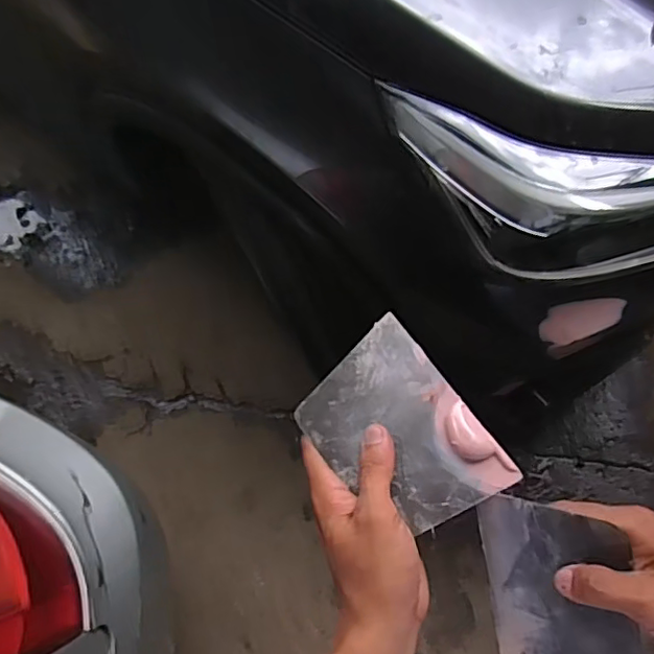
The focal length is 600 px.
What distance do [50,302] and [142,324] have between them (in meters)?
0.278

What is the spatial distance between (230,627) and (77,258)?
1.119 meters

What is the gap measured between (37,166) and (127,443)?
37.76 inches

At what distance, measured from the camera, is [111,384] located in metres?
1.672

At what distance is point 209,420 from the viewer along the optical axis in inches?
62.88

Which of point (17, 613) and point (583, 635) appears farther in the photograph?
point (17, 613)

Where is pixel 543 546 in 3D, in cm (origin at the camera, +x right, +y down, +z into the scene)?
(14.2, 14.4, 36.4)

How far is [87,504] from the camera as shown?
915 millimetres

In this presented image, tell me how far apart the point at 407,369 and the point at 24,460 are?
2.431 ft

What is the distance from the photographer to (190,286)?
65.25 inches

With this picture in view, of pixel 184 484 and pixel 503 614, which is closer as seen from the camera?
pixel 503 614

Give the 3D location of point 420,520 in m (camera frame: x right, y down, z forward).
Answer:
(0.063, 0.130, 0.384)

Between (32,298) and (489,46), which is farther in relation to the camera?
(32,298)

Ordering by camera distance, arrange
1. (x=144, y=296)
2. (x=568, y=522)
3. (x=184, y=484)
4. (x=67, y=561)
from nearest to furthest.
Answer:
(x=568, y=522) → (x=67, y=561) → (x=184, y=484) → (x=144, y=296)

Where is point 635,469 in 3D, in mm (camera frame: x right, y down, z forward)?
(793, 367, 1412)

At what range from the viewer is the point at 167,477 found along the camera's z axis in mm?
1534

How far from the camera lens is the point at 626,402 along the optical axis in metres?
1.456

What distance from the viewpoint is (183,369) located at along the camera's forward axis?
1.660 meters

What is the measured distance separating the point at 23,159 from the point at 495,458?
6.539 feet

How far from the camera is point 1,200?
1.966m

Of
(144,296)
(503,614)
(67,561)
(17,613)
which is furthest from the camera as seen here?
(144,296)

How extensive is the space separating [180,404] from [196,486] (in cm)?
22.6

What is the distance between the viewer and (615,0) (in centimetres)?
74.2
